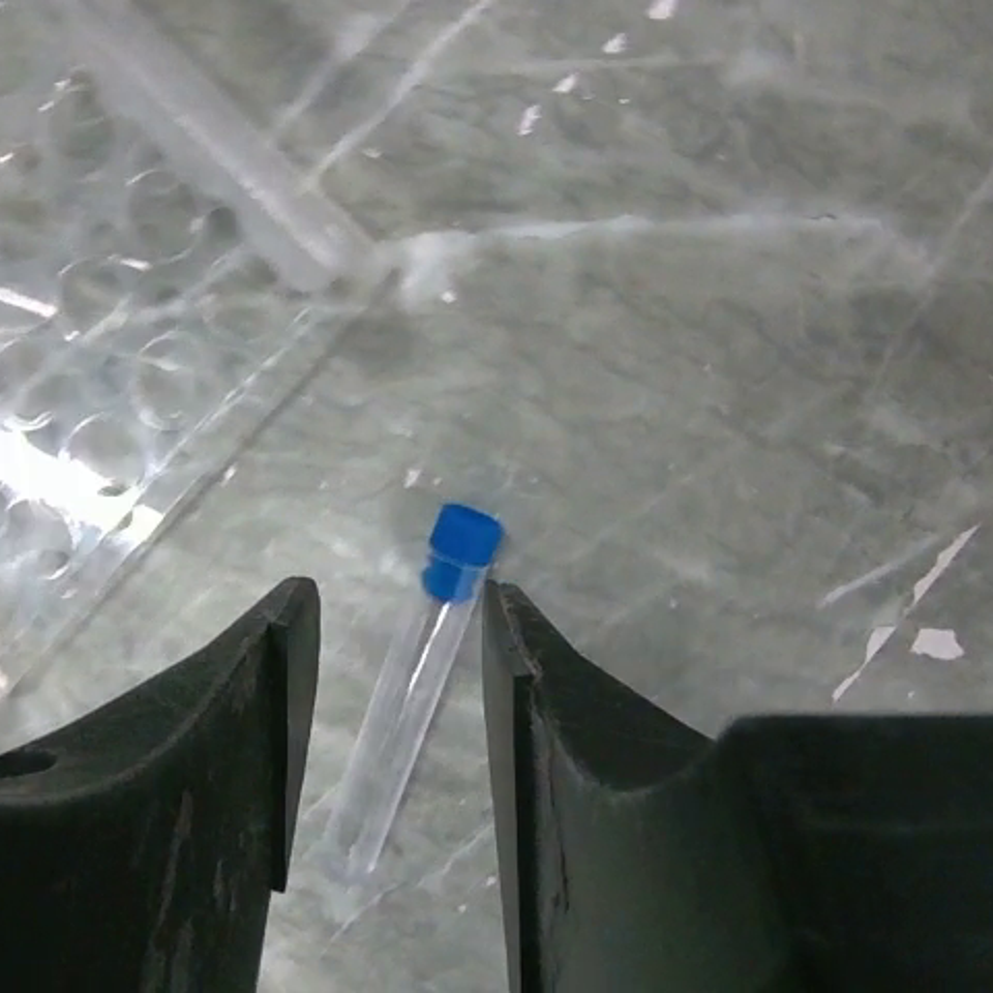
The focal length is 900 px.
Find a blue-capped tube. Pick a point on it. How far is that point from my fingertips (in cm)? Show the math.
Where the fingertips would meet: at (399, 605), depth ≈ 14.9 cm
Blue-capped tube: at (427, 663), depth ≈ 18.5 cm
Forward = object depth - fingertip depth = 18.5 - 14.9 = 3.6 cm
Right of the fingertips ≈ 0.4 cm
Down from the fingertips ≈ 1.6 cm
Total distance = √(forward² + right² + down²) = √(3.6² + 0.4² + 1.6²) = 4.0 cm
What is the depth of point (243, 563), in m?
0.188
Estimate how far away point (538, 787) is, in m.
0.082
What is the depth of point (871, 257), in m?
0.161
